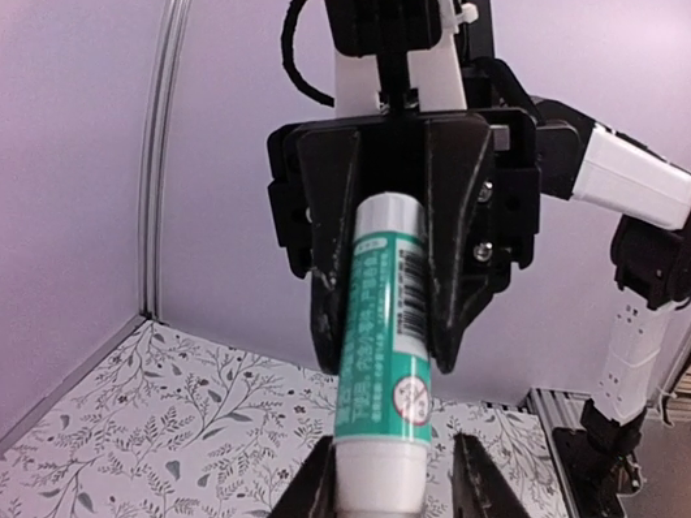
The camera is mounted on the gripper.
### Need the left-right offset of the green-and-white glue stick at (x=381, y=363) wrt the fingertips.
About 3 mm left, I think.

